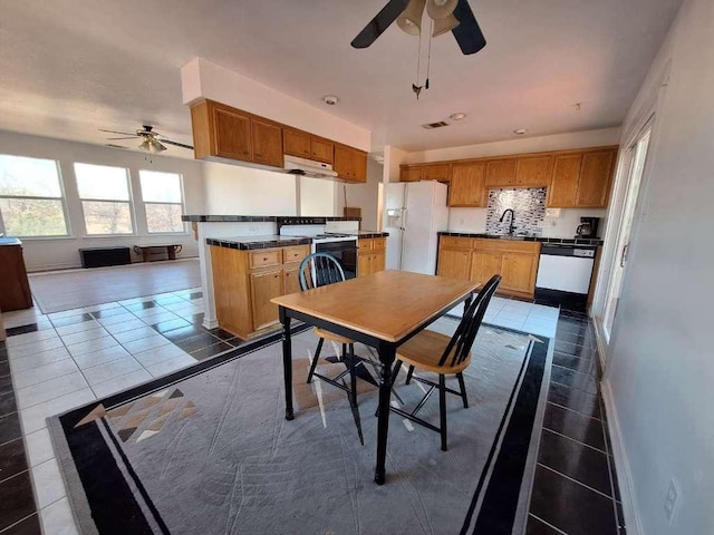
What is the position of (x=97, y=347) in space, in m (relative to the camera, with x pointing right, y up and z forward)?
(-2.30, -0.71, 2.57)

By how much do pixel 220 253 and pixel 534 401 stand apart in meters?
2.91

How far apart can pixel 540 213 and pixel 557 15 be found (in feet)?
10.9

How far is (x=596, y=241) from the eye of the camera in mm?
3781

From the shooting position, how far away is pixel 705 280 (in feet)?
3.16

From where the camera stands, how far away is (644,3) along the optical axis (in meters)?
1.66

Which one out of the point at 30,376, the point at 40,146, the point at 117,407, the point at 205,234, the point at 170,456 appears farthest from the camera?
the point at 40,146

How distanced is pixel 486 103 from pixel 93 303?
538 cm

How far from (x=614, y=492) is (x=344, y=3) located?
9.61ft

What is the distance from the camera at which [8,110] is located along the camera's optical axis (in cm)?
398

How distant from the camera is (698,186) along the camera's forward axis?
1125mm

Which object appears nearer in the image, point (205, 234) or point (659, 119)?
point (659, 119)

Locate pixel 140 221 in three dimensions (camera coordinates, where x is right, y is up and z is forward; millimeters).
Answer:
(-5107, 1090, 6824)

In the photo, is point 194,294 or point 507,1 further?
point 194,294

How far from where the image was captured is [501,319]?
136 inches

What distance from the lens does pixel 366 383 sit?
2086 millimetres

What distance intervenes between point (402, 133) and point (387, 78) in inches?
70.6

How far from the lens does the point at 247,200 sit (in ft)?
22.2

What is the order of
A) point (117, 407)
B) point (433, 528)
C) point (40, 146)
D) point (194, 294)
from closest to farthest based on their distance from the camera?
point (433, 528)
point (117, 407)
point (194, 294)
point (40, 146)

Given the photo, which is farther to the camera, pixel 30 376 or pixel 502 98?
pixel 502 98

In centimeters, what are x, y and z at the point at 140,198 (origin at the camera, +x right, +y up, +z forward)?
(-507, 160, 677)

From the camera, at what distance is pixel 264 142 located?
311cm

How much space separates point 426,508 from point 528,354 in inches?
73.6
